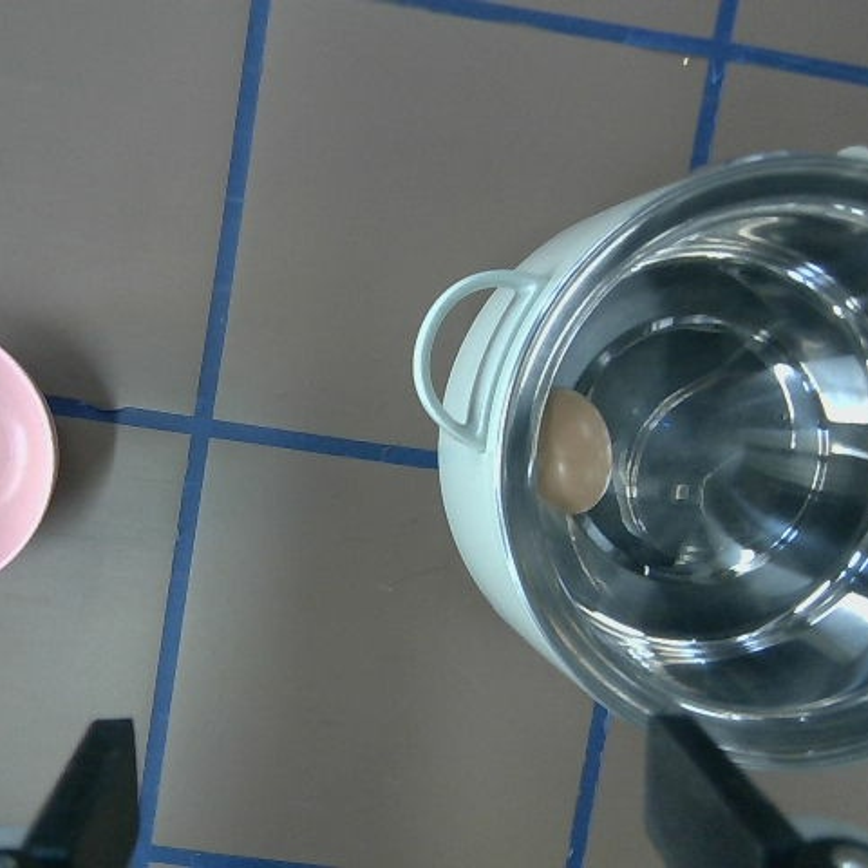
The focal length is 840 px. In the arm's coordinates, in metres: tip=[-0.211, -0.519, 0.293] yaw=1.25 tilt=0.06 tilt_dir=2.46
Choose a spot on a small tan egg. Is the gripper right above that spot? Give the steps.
Small tan egg: at (575, 456)
Going straight down, the gripper lands at: (334, 515)
Error right in the picture ≈ 0.107 m
Error up in the picture ≈ 0.036 m
Picture right, in the arm's axes = (cos(yaw), sin(yaw)) = (cos(1.25), sin(1.25)) = (0.315, 0.949)
Picture up, in the arm's axes = (-sin(yaw), cos(yaw)) = (-0.949, 0.315)
Move = error right × picture right + error up × picture up = 0.107 × (0.315, 0.949) + 0.036 × (-0.949, 0.315) = (0.000, 0.113) m
Goal = tip + move = (-0.211, -0.519) + (0.000, 0.113) = (-0.211, -0.406) m
Length of the move = √(0.000² + 0.113²) = 0.113 m
Lined up (within 0.02 m)? 0.113 ≥ 0.02, so no
